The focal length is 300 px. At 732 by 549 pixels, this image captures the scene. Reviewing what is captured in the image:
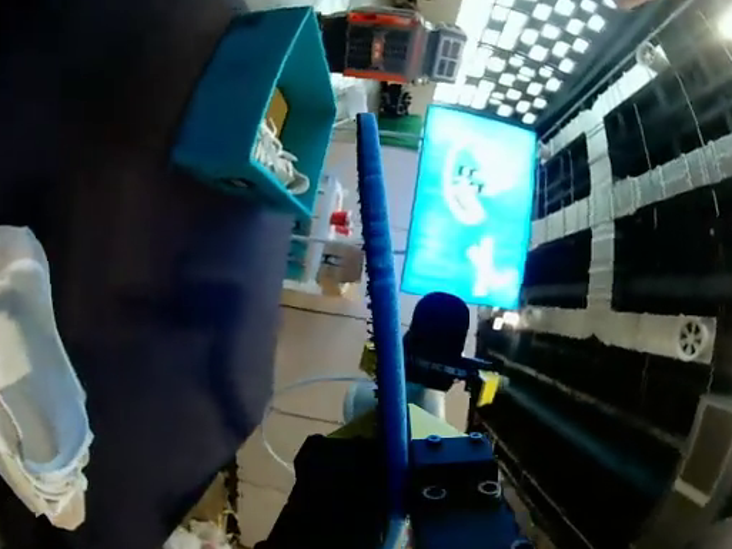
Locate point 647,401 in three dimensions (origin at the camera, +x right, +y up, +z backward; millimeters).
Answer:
(3802, -1707, -2484)

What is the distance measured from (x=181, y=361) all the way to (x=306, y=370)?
183.0 centimetres

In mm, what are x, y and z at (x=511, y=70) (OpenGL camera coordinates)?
(3162, 4792, -5184)

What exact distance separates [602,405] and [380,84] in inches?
290.65

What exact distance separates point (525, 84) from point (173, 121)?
782.6 cm

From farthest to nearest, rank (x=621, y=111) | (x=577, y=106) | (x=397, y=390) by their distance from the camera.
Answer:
(x=577, y=106) > (x=621, y=111) > (x=397, y=390)

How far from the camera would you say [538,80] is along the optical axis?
5.162 metres

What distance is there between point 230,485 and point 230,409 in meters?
2.230

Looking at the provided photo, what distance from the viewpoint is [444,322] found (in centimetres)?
33.4

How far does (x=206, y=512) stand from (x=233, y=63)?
274.4cm

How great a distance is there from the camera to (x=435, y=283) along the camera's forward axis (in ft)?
4.929

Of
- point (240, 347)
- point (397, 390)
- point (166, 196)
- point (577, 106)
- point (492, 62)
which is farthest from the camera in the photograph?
point (492, 62)

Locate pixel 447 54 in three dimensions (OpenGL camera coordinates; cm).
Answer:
(74.4, 224.4, -238.2)

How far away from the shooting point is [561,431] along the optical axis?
3.976 metres

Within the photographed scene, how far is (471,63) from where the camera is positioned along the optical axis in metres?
5.328

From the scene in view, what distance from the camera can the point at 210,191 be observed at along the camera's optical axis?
1.541 ft

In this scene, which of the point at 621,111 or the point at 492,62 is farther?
the point at 492,62

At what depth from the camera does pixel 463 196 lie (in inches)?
57.16

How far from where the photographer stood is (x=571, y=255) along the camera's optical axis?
4845 millimetres

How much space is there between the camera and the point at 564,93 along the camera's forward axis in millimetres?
4937

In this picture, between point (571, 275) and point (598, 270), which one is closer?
point (598, 270)

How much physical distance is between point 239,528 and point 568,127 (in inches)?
340.61

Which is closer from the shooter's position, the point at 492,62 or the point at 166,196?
the point at 166,196
